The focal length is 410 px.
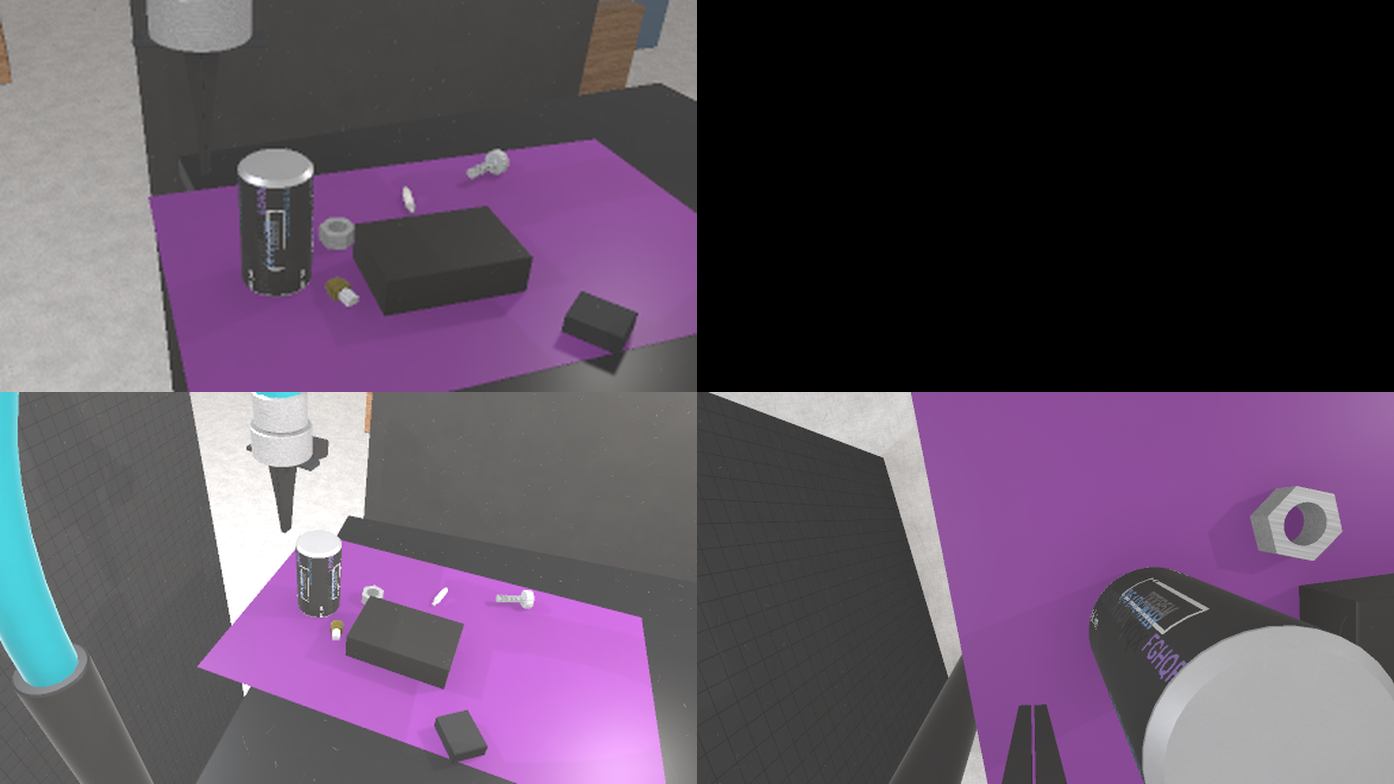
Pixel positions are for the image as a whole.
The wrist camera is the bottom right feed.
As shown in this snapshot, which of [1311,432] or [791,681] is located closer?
[1311,432]

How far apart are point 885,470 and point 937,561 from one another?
0.776 feet

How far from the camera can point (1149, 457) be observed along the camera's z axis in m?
0.203

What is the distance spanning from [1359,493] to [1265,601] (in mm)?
71

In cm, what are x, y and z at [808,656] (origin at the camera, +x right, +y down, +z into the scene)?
(-29.5, 8.5, 51.0)

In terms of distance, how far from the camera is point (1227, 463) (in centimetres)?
20.4

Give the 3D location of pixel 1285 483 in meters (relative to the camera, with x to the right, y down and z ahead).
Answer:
(0.121, -0.053, 0.206)

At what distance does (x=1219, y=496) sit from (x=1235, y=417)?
39 millimetres

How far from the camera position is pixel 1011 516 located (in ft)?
0.680

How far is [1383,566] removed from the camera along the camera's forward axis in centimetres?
21.4

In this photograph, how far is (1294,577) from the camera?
215mm

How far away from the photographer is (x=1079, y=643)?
8.64 inches

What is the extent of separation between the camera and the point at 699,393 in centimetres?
43.3

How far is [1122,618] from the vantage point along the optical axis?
0.159 metres

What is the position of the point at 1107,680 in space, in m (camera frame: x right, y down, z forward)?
(0.023, 0.035, 0.154)

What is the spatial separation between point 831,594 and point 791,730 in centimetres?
20.9

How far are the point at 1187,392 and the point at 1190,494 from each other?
0.160 ft

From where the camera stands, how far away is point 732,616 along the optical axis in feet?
1.335

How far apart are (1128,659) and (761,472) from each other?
552mm
